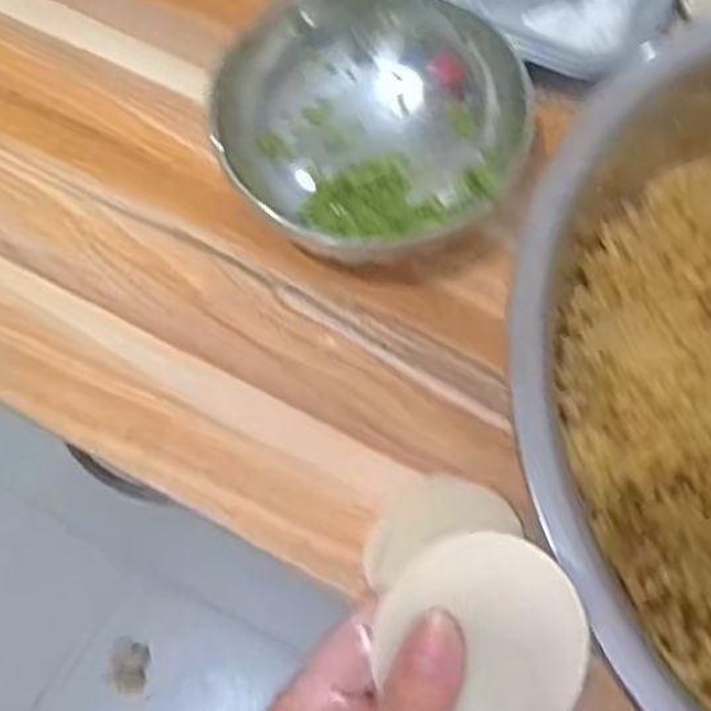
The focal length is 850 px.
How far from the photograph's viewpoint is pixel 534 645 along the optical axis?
0.806 ft

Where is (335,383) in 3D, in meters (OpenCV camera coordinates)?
(-0.008, 0.012, 0.424)

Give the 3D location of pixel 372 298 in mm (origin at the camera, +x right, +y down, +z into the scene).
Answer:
(10, -31, 437)

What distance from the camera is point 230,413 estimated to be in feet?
1.387

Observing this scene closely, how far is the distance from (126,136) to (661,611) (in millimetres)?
360

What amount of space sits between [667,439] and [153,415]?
23.7 centimetres

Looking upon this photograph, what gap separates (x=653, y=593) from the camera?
1.143 feet

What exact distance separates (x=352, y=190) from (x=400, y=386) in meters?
0.101

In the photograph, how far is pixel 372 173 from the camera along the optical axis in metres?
0.431

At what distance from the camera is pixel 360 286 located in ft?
1.439

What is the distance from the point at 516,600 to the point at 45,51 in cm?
41.6

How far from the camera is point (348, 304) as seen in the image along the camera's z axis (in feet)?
1.430

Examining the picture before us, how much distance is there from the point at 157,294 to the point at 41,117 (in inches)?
5.18

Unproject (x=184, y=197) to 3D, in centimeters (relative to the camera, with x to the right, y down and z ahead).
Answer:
(-9.1, -8.7, 46.1)

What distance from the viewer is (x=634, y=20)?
46.7 centimetres

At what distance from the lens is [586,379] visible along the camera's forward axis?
1.179 ft

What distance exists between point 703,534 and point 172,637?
1.185m

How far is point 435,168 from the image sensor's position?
0.429 meters
